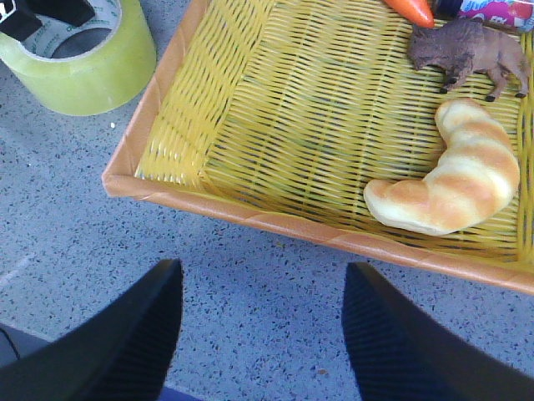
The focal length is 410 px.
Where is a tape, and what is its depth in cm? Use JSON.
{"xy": [97, 74], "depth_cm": 31.3}
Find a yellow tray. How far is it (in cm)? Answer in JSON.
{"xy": [277, 104], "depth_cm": 32.0}
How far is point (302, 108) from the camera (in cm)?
31.9
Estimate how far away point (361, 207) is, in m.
0.280
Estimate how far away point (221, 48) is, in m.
0.301
